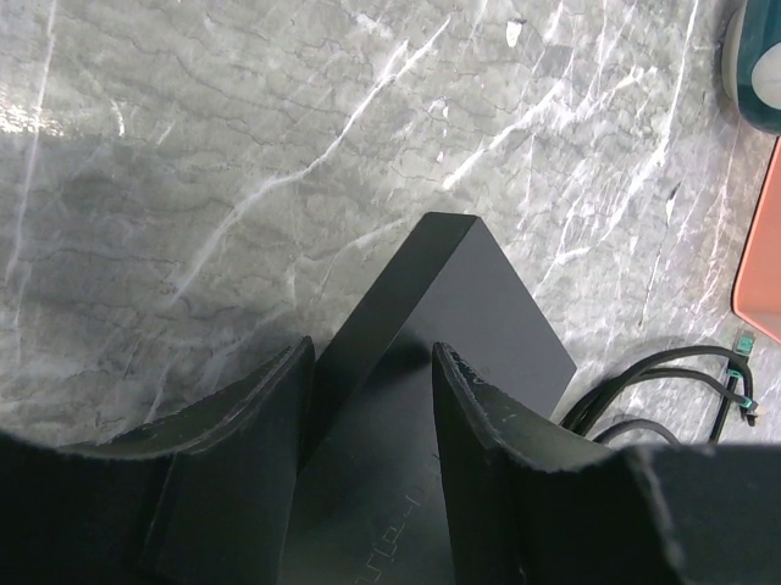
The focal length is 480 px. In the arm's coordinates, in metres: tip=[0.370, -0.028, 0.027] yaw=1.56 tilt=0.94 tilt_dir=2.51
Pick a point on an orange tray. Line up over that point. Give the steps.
Orange tray: at (758, 285)
Spot straight below the gripper: (369, 352)
Offset right in the image ≈ 0.387 m
Offset up in the image ≈ -0.010 m, after correcting for the viewing angle (in raw pixels, the point is above the landing spot)
Image right, in the arm's axes = (cos(yaw), sin(yaw)) = (cos(1.56), sin(1.56)) = (0.011, 1.000)
Image up, in the arm's axes = (-sin(yaw), cos(yaw)) = (-1.000, 0.011)
Move = offset right * image right + offset up * image up = 0.387 * (0.011, 1.000) + (-0.010) * (-1.000, 0.011) = (0.014, 0.387) m
Goal = tip + move = (0.370, -0.028) + (0.014, 0.387) = (0.384, 0.359) m
Distance to move = sqrt(0.014^2 + 0.387^2) = 0.387 m
Lined up before moving (within 0.02 m)? 0.387 >= 0.02, so no
